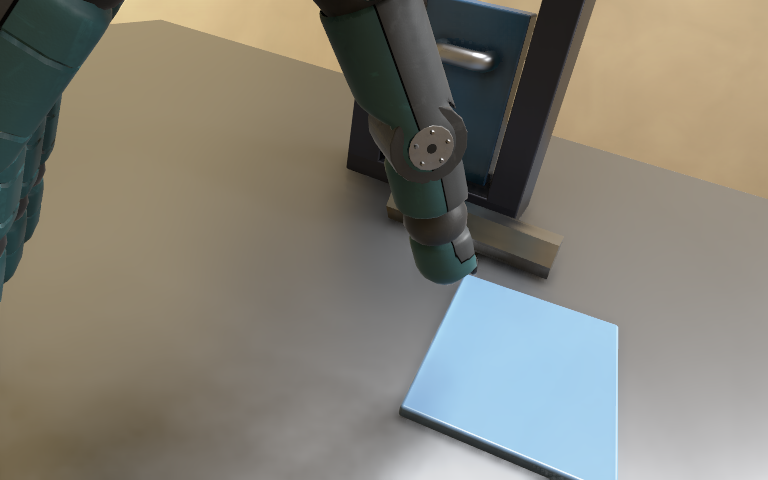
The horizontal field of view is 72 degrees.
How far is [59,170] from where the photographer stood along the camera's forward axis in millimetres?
440

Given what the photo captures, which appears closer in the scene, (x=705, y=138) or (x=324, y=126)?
(x=324, y=126)

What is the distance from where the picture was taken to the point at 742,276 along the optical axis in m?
0.459

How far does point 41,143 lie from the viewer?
0.190m

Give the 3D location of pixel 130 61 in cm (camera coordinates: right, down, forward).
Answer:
(-34.8, -24.5, 72.4)

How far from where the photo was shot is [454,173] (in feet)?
0.694

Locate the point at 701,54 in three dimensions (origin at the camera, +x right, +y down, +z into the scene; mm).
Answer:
(1318, -770, 2187)

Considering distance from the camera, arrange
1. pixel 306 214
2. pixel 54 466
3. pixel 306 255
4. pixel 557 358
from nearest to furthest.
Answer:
pixel 54 466 → pixel 557 358 → pixel 306 255 → pixel 306 214

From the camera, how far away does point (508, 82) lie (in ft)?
1.456

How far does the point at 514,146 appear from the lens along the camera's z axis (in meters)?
0.438

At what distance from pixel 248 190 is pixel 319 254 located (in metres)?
0.112

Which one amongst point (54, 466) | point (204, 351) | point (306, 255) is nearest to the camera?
point (54, 466)

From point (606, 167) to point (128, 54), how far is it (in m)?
0.669

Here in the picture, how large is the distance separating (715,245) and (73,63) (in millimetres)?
549

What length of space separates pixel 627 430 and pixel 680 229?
30.7cm

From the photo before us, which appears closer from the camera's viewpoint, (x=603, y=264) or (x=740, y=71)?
(x=603, y=264)

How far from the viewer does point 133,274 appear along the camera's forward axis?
0.340 metres

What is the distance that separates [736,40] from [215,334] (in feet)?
8.231

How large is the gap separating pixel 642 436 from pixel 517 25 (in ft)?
1.024

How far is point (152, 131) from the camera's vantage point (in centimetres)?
53.5

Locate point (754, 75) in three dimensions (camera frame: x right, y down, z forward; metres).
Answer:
(1.500, -0.666, 2.133)

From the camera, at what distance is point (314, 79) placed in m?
0.783
